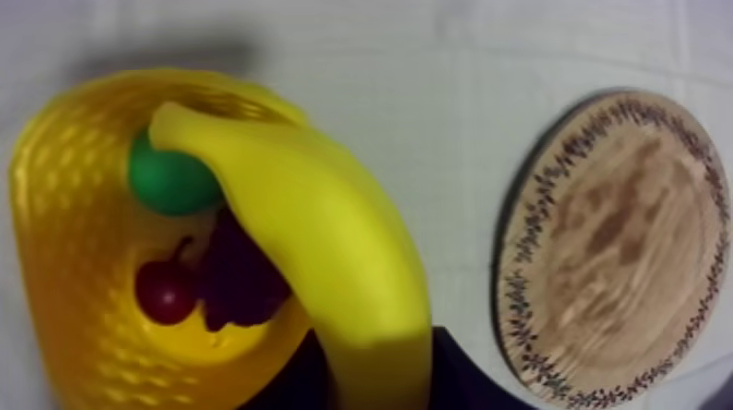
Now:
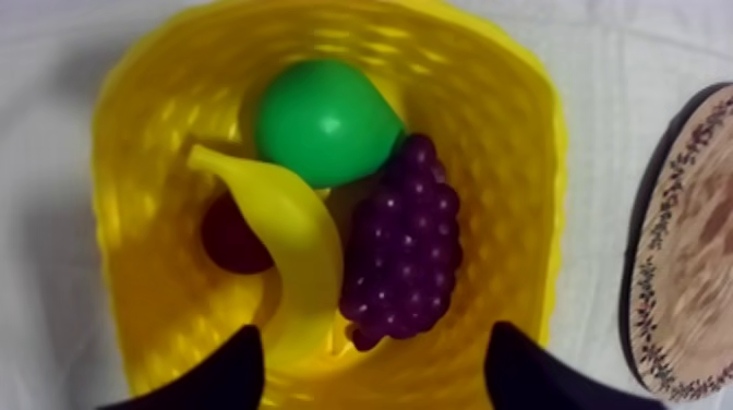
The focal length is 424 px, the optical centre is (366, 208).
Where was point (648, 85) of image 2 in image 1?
[510, 102]
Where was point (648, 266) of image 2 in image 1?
[516, 279]
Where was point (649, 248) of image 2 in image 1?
[516, 261]
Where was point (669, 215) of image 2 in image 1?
[538, 228]
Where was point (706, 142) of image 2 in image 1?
[584, 154]
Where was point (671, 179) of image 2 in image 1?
[538, 193]
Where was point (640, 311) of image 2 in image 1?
[513, 321]
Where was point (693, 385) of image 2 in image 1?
[596, 394]
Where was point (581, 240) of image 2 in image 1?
[439, 255]
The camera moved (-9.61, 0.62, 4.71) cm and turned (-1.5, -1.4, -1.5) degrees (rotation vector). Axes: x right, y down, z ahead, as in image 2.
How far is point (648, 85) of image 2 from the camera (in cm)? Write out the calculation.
In image 1: (510, 102)
Lens distortion: too large to triangulate
Estimated depth: about 26.8 cm
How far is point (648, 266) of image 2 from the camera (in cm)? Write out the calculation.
In image 1: (516, 279)
Lens distortion: too large to triangulate
Estimated depth: about 28.3 cm
